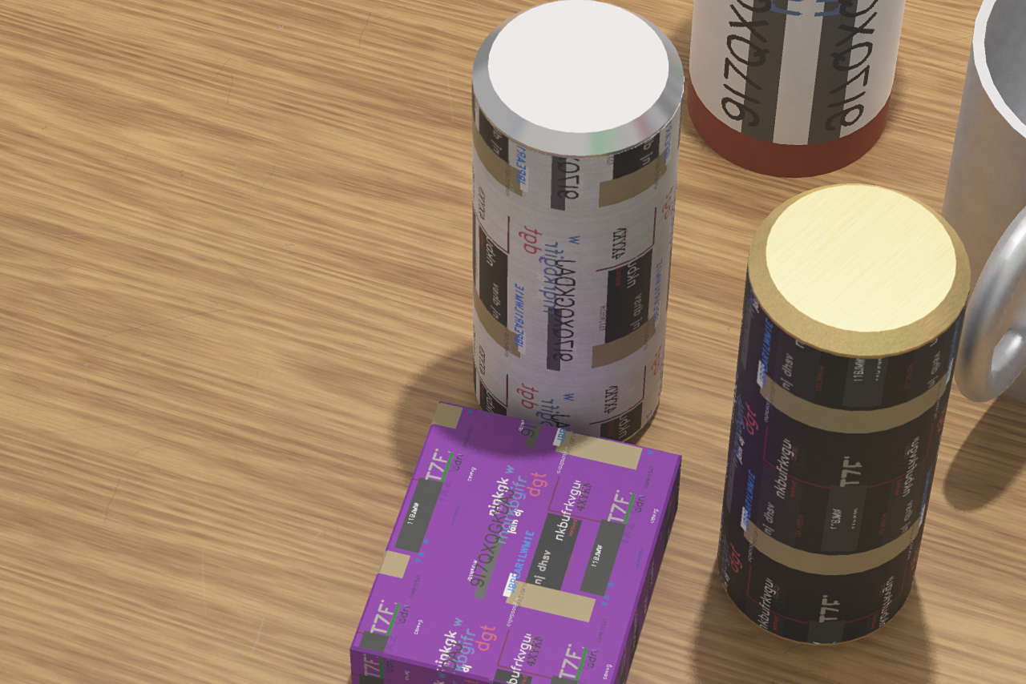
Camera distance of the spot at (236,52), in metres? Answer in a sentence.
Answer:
From the lens, the spot at (236,52) is about 0.971 metres away.
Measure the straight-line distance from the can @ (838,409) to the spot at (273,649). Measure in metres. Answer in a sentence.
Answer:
The distance of the can @ (838,409) from the spot at (273,649) is about 0.177 metres.
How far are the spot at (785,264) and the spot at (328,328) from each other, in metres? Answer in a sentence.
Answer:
The distance from the spot at (785,264) to the spot at (328,328) is 0.197 metres.
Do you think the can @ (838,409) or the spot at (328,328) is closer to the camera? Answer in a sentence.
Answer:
For the can @ (838,409) versus the spot at (328,328), closer to the camera is the can @ (838,409).
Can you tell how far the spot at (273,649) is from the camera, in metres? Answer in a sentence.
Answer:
From where the picture was taken, the spot at (273,649) is about 0.839 metres away.
